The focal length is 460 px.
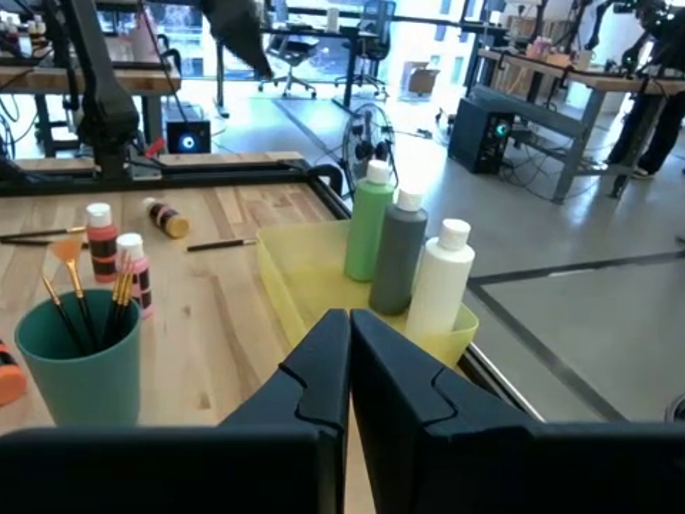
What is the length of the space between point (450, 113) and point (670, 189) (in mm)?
1978

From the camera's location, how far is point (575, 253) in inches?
105.37

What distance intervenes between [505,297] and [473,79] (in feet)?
8.75

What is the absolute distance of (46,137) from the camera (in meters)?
2.59

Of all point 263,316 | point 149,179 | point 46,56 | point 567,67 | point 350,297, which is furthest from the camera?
point 567,67

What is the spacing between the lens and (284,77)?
489.0 centimetres

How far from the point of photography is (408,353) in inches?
3.18

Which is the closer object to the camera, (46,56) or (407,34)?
(46,56)

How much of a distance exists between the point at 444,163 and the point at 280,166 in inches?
118.81

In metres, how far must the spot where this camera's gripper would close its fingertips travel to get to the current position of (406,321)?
0.43

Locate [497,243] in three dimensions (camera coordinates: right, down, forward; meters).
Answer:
(0.866, -0.077, 2.671)

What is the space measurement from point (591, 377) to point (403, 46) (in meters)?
4.32

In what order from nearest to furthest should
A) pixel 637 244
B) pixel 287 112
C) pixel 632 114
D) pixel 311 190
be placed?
1. pixel 311 190
2. pixel 637 244
3. pixel 632 114
4. pixel 287 112

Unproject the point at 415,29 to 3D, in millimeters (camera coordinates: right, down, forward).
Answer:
(790, -2466, 5045)

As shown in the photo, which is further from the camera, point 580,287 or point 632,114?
point 632,114

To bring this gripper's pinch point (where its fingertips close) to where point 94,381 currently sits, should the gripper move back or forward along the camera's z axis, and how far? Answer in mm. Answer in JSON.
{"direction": "forward", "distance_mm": 223}

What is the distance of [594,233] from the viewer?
2.93m

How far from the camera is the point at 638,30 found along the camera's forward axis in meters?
3.27

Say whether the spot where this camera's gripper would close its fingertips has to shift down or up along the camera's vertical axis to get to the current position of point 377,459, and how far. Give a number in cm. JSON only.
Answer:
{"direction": "down", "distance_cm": 1.8}

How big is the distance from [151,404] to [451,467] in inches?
17.24

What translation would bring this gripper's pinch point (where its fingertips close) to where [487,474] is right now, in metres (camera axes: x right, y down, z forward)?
(0.009, 0.002, -0.068)

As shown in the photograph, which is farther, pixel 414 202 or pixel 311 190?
pixel 311 190

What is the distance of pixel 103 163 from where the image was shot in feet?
2.56

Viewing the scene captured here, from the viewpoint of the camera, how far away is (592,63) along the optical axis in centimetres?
325.6

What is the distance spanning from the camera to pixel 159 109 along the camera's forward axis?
1.83 meters

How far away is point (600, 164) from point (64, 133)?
366.1 centimetres

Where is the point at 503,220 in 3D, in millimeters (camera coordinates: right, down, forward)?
(992, -227, 2950)
